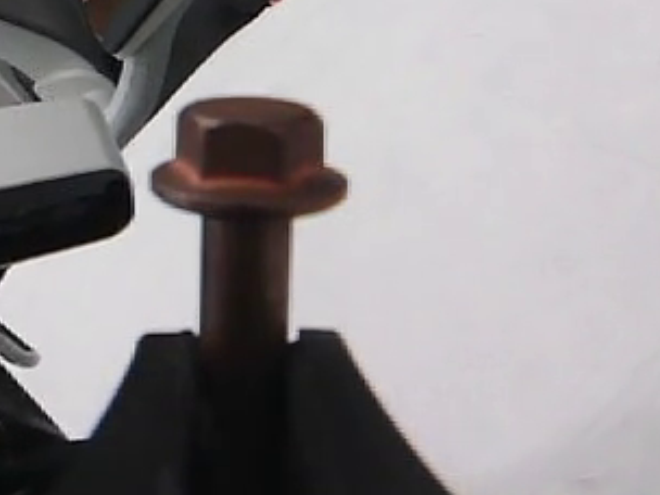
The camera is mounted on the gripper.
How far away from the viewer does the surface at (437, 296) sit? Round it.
Roughly 43 centimetres.

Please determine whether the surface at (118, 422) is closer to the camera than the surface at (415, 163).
yes

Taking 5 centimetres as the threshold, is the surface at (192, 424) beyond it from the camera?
yes

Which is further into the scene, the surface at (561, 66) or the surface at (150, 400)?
It's the surface at (561, 66).

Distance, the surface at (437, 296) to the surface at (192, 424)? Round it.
I get 33 centimetres.

